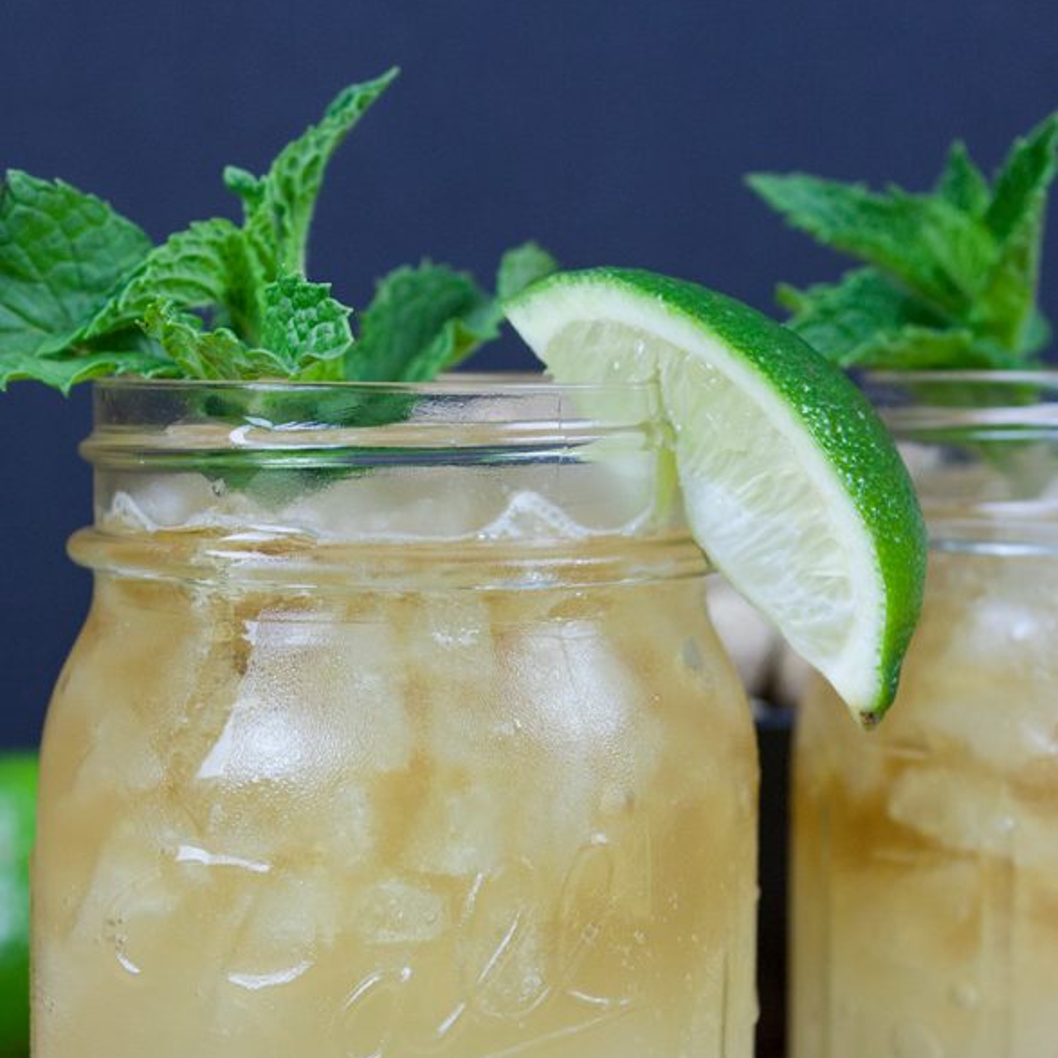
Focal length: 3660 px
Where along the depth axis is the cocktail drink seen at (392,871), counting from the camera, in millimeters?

378 millimeters

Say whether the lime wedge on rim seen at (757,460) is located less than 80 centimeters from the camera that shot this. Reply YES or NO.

YES

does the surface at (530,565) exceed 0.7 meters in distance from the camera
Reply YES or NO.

NO

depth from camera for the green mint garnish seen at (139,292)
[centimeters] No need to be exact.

38 centimeters

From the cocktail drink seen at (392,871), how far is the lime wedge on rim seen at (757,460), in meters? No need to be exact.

0.06 meters

